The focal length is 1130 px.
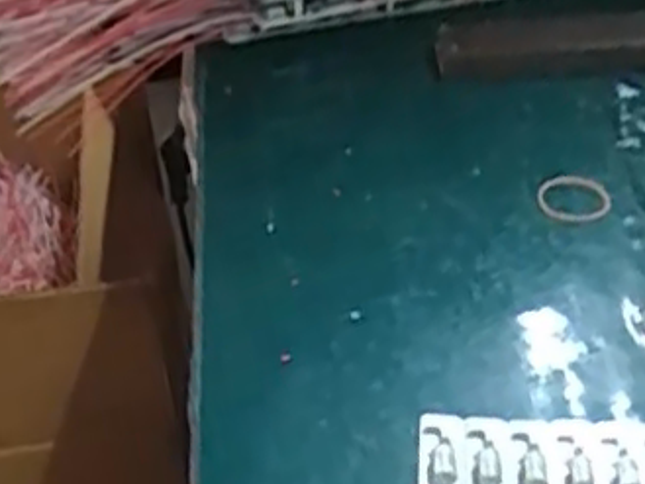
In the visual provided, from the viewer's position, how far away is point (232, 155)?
23.14 inches

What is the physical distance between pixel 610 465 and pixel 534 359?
5.4 cm

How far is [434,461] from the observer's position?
387 millimetres

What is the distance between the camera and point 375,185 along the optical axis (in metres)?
0.527

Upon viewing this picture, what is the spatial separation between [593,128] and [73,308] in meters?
0.407

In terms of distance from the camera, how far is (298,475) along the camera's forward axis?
38.6cm

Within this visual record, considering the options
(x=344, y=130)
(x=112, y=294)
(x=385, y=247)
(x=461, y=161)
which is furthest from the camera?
(x=112, y=294)

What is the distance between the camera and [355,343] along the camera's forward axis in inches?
17.35

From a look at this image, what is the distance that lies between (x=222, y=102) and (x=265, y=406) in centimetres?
23.5

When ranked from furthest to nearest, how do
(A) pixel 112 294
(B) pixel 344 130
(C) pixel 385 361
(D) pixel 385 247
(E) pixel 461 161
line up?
(A) pixel 112 294 > (B) pixel 344 130 > (E) pixel 461 161 > (D) pixel 385 247 > (C) pixel 385 361

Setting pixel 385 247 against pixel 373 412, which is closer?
pixel 373 412

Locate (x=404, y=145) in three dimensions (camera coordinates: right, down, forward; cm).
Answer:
(4.0, -4.6, 55.4)

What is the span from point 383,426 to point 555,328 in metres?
0.080

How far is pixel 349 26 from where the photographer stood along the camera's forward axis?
640 millimetres

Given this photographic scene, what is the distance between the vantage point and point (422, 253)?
1.575 feet

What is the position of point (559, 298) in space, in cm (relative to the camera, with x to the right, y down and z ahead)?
(9.3, 2.2, 45.3)

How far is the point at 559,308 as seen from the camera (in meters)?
0.447

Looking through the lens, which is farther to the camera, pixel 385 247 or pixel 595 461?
pixel 385 247

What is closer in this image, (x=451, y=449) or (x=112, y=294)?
(x=451, y=449)

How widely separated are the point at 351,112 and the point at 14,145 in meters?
0.580

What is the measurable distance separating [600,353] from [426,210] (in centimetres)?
10.8

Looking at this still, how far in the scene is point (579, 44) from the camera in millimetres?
591

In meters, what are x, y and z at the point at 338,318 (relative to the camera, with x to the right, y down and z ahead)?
(0.006, 0.031, 0.453)
